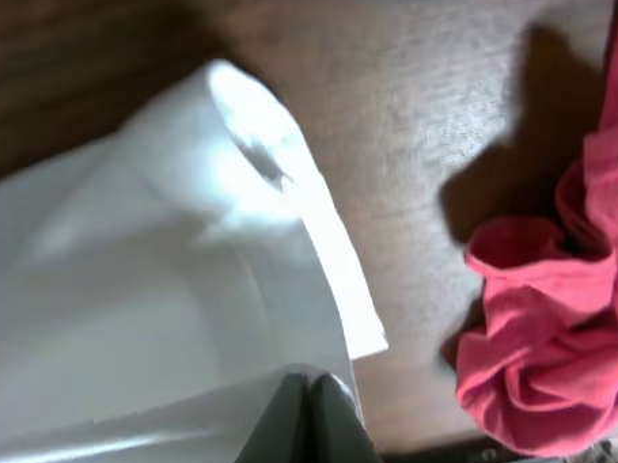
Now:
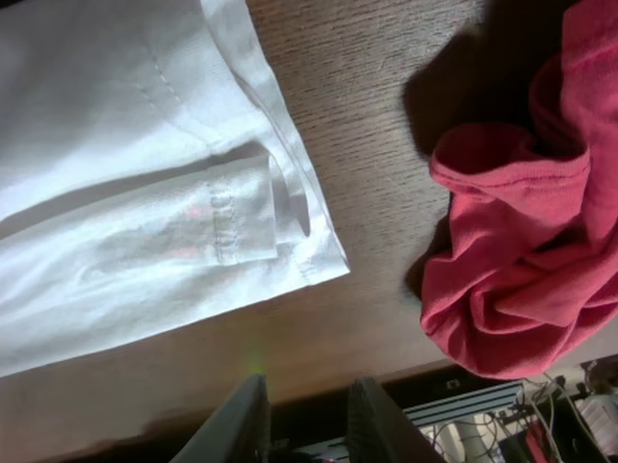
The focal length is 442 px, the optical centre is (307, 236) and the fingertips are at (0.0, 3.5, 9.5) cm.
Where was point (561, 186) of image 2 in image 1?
[591, 281]
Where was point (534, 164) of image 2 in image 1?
[563, 263]
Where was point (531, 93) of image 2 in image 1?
[558, 193]
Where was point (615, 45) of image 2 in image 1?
out of view
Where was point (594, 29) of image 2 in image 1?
[612, 154]
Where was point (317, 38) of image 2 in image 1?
[363, 152]
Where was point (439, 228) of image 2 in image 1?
[473, 307]
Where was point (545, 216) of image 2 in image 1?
[577, 303]
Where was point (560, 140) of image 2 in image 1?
[587, 239]
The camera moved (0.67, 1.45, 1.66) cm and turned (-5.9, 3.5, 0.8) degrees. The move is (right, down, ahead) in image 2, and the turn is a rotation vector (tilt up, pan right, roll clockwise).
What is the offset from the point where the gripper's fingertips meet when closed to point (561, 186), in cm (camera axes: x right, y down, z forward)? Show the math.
Match in image 1: (591, 281)
Lens distortion: small
With the camera's turn undone = (591, 281) rotated by (5.9, -3.5, -0.8) degrees = (553, 231)
Disparity in y = 231 - 186 = 45 px
Pixels from centre = 231 - 236 = -5 px
Depth = (focal length * move down - pixels from centre * move ahead) / disparity = (442 * 1.45 - (-5) * 1.66) / 45 = (640.9 - (-8.3)) / 45 = 649.2 / 45 = 14.4 cm
Right of the camera = (x - centre x) * depth / focal length = (561 - 307) * 14.4 / 442 = 8.3 cm
Down from the camera = (y - centre y) * depth / focal length = (186 - 236) * 14.4 / 442 = -1.6 cm
Offset = (right, down, depth) - fingertips = (8.3, -1.6, 14.4) - (0.0, 3.5, 9.5) = (8.3, -5.1, 4.9) cm
Between the fingers? no
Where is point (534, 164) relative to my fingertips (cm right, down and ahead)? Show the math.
Match in image 1: (563, 263)
Lens distortion: small
With the camera's turn undone = (563, 263) rotated by (5.9, -3.5, -0.8) degrees = (528, 214)
Disparity in y = 214 - 164 = 50 px
Pixels from centre = 214 - 236 = -22 px
Depth = (focal length * move down - pixels from centre * move ahead) / disparity = (442 * 1.45 - (-22) * 1.66) / 50 = (640.9 - (-36.52)) / 50 = 677.42 / 50 = 13.5 cm
Right of the camera = (x - centre x) * depth / focal length = (534 - 307) * 13.5 / 442 = 6.9 cm
Down from the camera = (y - centre y) * depth / focal length = (164 - 236) * 13.5 / 442 = -2.2 cm
Offset = (right, down, depth) - fingertips = (6.9, -2.2, 13.5) - (0.0, 3.5, 9.5) = (6.9, -5.7, 4.0) cm
Between the fingers? no
